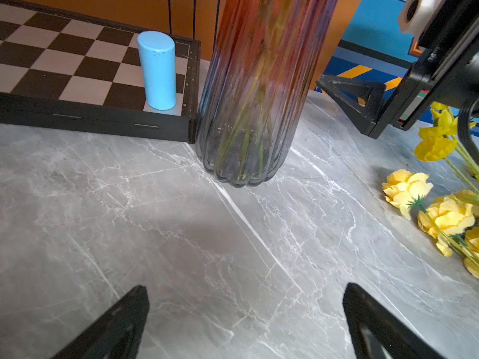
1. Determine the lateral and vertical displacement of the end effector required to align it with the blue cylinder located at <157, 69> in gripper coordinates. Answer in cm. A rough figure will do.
The gripper should go 8 cm to the left and 9 cm up.
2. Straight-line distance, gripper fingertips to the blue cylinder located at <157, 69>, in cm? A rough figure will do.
Estimated at 18 cm.
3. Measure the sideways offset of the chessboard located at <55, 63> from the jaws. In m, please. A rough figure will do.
Something like 0.20 m to the left.
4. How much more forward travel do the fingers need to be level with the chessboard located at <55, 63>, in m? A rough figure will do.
Still 0.17 m.
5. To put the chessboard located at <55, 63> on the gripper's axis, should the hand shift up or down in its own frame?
To aim directly at the chessboard located at <55, 63>, the end effector must shift, in its own frame, up.
